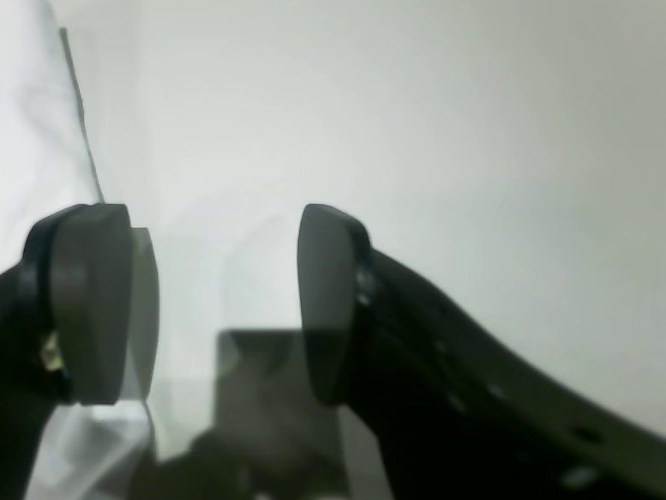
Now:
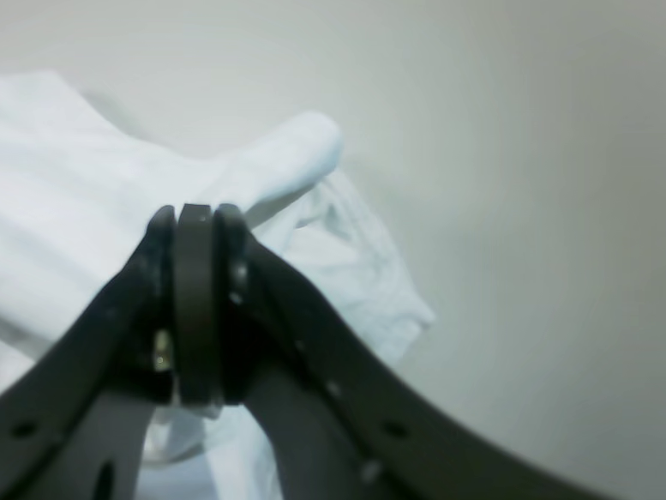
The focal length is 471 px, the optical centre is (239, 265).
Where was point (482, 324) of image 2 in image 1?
out of view
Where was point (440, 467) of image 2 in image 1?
on the gripper
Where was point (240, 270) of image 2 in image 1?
on the gripper
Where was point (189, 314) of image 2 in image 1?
moved
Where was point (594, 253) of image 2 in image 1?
out of view
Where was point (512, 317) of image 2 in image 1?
out of view
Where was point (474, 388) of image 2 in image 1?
out of view
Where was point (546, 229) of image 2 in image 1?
out of view
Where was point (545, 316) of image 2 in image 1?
out of view
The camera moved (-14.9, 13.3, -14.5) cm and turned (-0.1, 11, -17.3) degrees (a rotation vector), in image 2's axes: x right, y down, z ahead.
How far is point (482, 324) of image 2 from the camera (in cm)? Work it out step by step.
Match in image 1: out of view, so can't triangulate
Depth by eye ~ 24.9 cm
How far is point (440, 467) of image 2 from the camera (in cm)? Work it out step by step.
Match in image 1: it moves with the camera, so can't triangulate
Depth by eye ~ 5.2 cm
